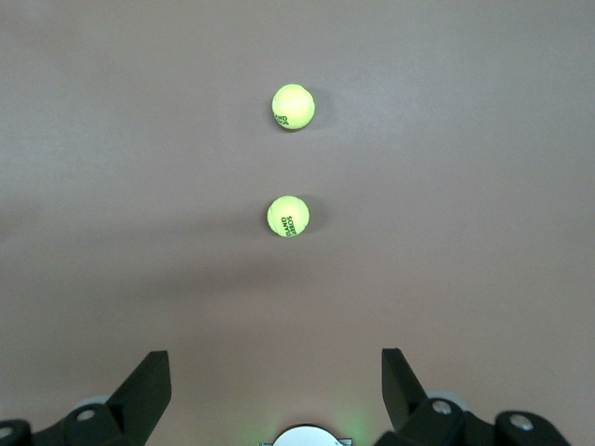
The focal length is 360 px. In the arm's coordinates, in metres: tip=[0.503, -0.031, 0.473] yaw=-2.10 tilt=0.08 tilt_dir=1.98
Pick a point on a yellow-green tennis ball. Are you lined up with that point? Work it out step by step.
Yellow-green tennis ball: pixel (288, 217)
Going straight down, the gripper lands at: (303, 213)
Error right in the picture ≈ -0.023 m
Error up in the picture ≈ -0.004 m
Picture right, in the arm's axes = (cos(yaw), sin(yaw)) = (cos(-2.10), sin(-2.10)) = (-0.505, -0.863)
Picture up, in the arm's axes = (-sin(yaw), cos(yaw)) = (0.863, -0.505)
Move = error right × picture right + error up × picture up = -0.023 × (-0.505, -0.863) + (-0.004) × (0.863, -0.505) = (0.008, 0.022) m
Goal = tip + move = (0.503, -0.031) + (0.008, 0.022) = (0.511, -0.009) m
Distance to move = √(0.008² + 0.022²) = 0.023 m
Lined up (within 0.02 m)? 0.023 ≥ 0.02, so no
